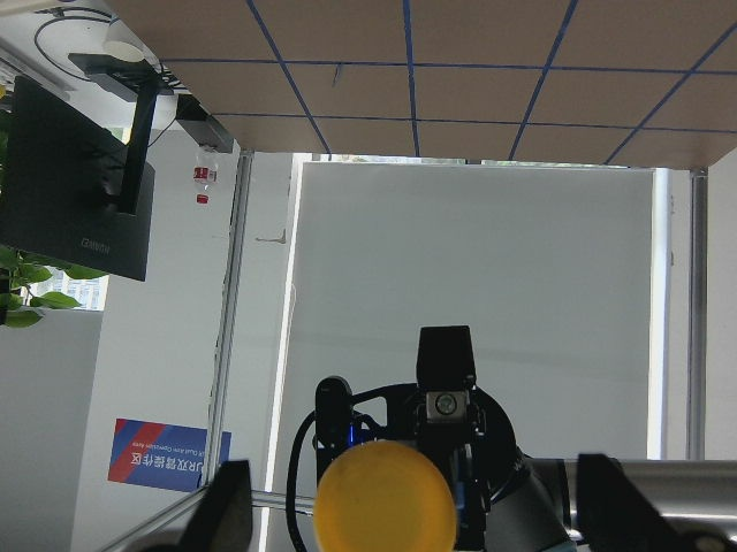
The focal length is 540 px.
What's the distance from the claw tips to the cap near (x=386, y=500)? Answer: 12mm
